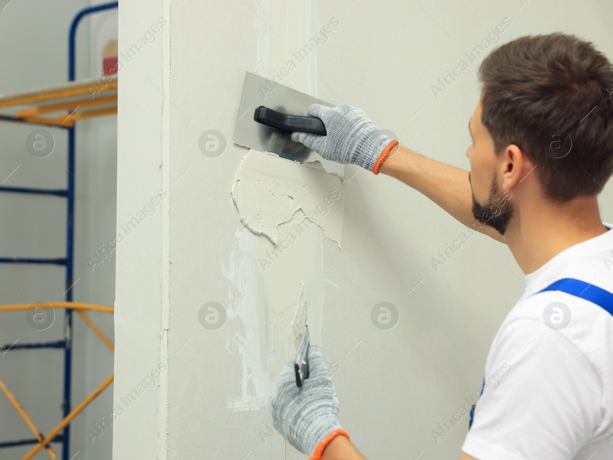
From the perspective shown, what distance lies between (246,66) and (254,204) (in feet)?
1.05

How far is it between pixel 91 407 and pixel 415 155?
2.34 metres

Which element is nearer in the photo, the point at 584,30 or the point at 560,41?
the point at 560,41

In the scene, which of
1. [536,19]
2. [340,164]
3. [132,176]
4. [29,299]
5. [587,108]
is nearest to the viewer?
[587,108]

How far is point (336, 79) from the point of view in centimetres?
143

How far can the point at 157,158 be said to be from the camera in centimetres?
107

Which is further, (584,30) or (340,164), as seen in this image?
(584,30)

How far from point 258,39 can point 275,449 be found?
98cm

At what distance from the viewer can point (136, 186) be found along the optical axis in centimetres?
112

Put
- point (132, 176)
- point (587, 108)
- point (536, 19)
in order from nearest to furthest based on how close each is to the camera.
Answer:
point (587, 108), point (132, 176), point (536, 19)

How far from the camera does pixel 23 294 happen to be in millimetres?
2655

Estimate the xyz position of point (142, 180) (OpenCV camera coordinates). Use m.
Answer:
(-0.35, -0.11, 1.11)

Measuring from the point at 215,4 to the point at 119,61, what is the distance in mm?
250

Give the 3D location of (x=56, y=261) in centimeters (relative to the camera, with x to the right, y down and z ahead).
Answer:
(-127, 16, 263)

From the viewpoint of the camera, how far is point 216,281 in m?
1.14

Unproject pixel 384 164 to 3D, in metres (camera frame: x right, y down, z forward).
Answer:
(0.20, -0.17, 1.37)

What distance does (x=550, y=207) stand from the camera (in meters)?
0.99

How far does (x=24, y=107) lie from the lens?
2575 mm

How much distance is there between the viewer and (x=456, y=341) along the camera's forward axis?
1827mm

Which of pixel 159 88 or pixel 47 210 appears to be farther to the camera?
pixel 47 210

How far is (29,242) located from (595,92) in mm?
2642

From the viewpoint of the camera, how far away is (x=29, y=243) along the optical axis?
269 cm

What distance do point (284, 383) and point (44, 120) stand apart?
2122 mm
